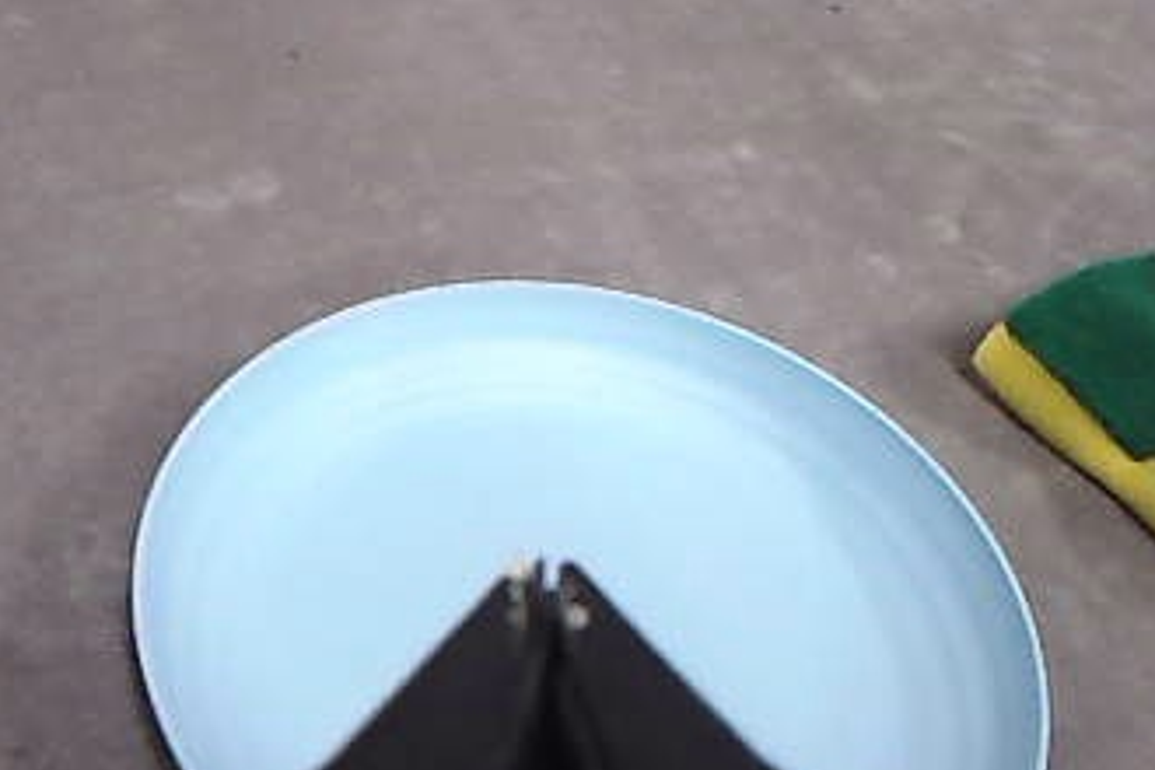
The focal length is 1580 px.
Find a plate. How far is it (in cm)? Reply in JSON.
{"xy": [435, 435], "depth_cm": 40.5}
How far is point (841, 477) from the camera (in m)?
0.411
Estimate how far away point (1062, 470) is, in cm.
45.0
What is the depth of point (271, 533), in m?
0.369
